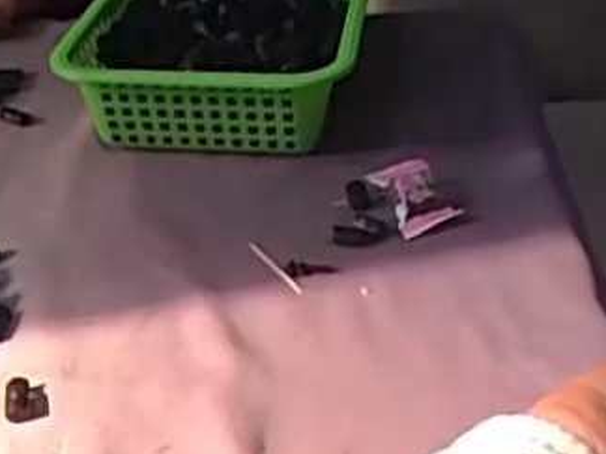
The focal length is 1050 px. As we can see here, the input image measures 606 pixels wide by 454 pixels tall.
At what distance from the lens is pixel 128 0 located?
0.871m

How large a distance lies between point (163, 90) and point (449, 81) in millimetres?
264

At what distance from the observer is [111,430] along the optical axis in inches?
21.50

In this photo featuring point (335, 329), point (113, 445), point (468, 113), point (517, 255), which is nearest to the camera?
point (113, 445)

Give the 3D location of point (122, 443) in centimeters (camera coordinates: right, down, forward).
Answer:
(-9.3, 11.2, 53.8)

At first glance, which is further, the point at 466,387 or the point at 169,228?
the point at 169,228

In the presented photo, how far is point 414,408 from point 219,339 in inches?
4.62

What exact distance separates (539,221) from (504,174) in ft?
0.223

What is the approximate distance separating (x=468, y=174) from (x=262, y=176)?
0.146 meters

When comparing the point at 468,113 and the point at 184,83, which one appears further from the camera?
the point at 468,113

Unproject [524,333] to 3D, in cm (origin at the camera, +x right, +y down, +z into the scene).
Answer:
(12.5, 6.0, 60.5)

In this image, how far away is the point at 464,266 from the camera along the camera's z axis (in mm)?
663

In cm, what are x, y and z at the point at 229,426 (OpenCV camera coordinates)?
(-3.8, 10.3, 54.1)

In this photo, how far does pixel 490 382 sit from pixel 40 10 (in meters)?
0.665

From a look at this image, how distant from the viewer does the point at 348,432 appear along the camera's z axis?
1.785 ft

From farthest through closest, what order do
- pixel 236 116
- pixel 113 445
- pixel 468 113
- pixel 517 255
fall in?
pixel 468 113 → pixel 236 116 → pixel 517 255 → pixel 113 445

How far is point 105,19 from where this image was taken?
0.817m

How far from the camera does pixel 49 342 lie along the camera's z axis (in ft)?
1.958

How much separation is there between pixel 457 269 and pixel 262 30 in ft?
0.877

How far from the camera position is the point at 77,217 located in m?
0.728

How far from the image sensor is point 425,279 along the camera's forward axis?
65.0 centimetres

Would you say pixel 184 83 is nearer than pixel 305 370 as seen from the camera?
No

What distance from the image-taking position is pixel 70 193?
0.751 metres
